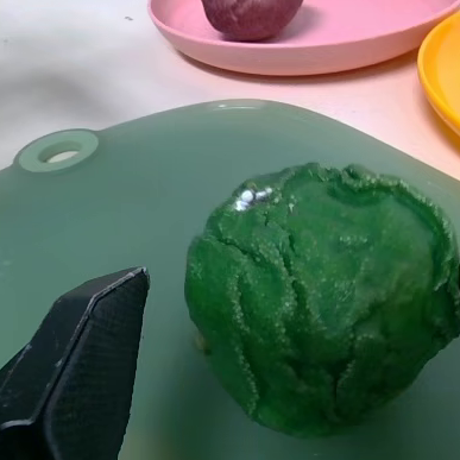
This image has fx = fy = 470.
Can you estimate how wide the green pepper actually is?
A. 9 cm
B. 15 cm
C. 26 cm
D. 6 cm
D.

What's the depth of the green pepper in this frame?
A. 14 cm
B. 8 cm
C. 25 cm
B.

